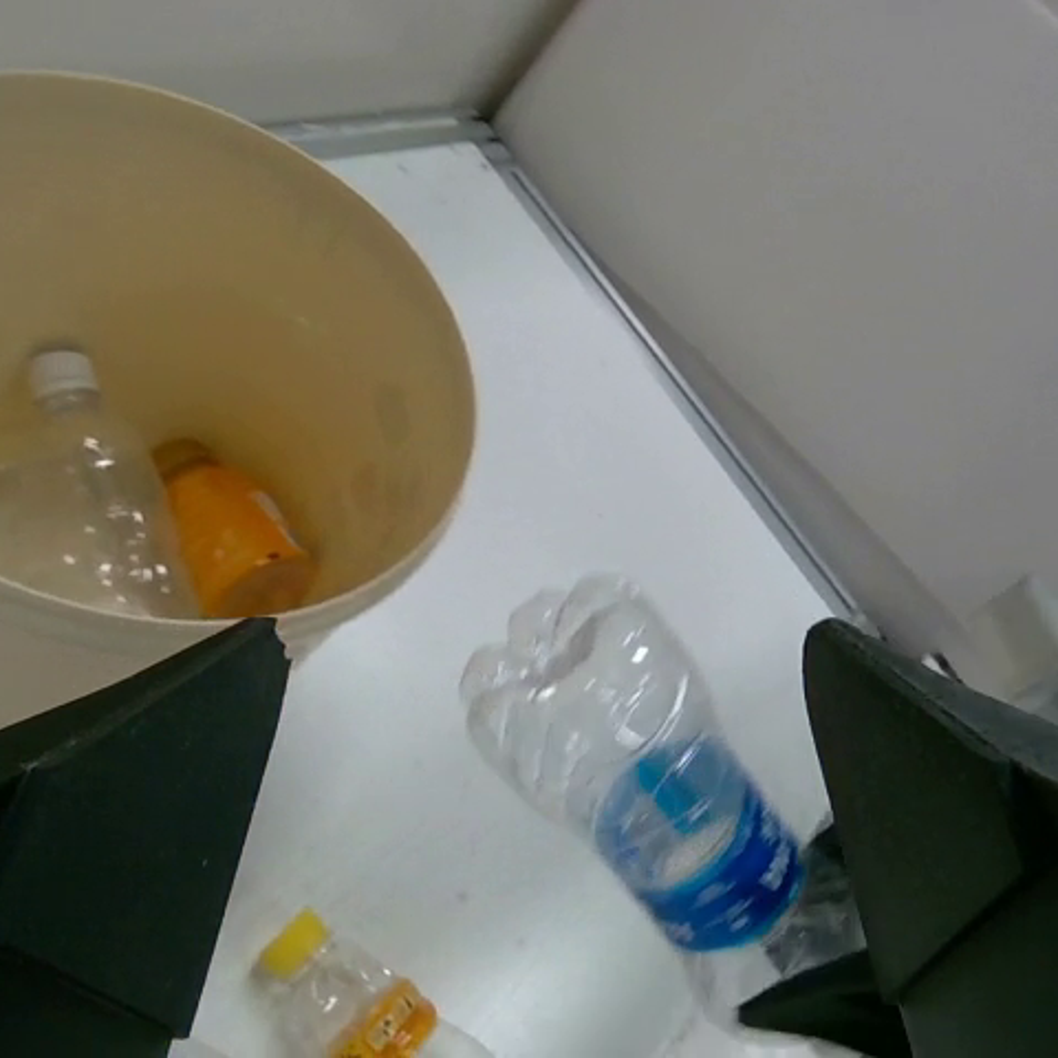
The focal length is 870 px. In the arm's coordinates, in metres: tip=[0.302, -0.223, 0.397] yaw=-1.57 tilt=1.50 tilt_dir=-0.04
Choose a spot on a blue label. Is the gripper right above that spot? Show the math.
Blue label: at (668, 772)
Spot straight below the gripper: (168, 952)
Gap right in the picture ≈ 0.094 m
Gap up in the picture ≈ 0.020 m
Picture right, in the arm's axes = (cos(yaw), sin(yaw)) = (cos(-1.57), sin(-1.57)) = (0.001, -1.000)
Picture up, in the arm's axes = (-sin(yaw), cos(yaw)) = (1.000, 0.001)
Move = gap right × picture right + gap up × picture up = 0.094 × (0.001, -1.000) + 0.020 × (1.000, 0.001) = (0.020, -0.094) m
Target = tip + move = (0.302, -0.223) + (0.020, -0.094) = (0.322, -0.317) m
Length of the move = √(0.020² + (-0.094)²) = 0.096 m
Lined up (within 0.02 m)? 0.096 ≥ 0.02, so no
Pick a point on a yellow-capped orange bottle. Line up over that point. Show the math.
Yellow-capped orange bottle: at (338, 995)
Spot straight below the gripper: (168, 952)
Gap right in the picture ≈ 0.086 m
Gap up in the picture ≈ -0.014 m
Picture right, in the arm's axes = (cos(yaw), sin(yaw)) = (cos(-1.57), sin(-1.57)) = (0.001, -1.000)
Picture up, in the arm's axes = (-sin(yaw), cos(yaw)) = (1.000, 0.001)
Move = gap right × picture right + gap up × picture up = 0.086 × (0.001, -1.000) + (-0.014) × (1.000, 0.001) = (-0.014, -0.086) m
Target = tip + move = (0.302, -0.223) + (-0.014, -0.086) = (0.288, -0.309) m
Length of the move = √((-0.014)² + (-0.086)²) = 0.087 m
Already lined up (within 0.02 m)? 0.087 ≥ 0.02, so no
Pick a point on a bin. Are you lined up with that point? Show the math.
Bin: at (404, 422)
Spot straight below the gripper: (168, 952)
Gap right in the picture ≈ 0.023 m
Gap up in the picture ≈ 0.207 m
Picture right, in the arm's axes = (cos(yaw), sin(yaw)) = (cos(-1.57), sin(-1.57)) = (0.001, -1.000)
Picture up, in the arm's axes = (-sin(yaw), cos(yaw)) = (1.000, 0.001)
Move = gap right × picture right + gap up × picture up = 0.023 × (0.001, -1.000) + 0.207 × (1.000, 0.001) = (0.207, -0.023) m
Target = tip + move = (0.302, -0.223) + (0.207, -0.023) = (0.509, -0.246) m
Length of the move = √(0.207² + (-0.023)²) = 0.208 m
Lined up (within 0.02 m)? 0.208 ≥ 0.02, so no
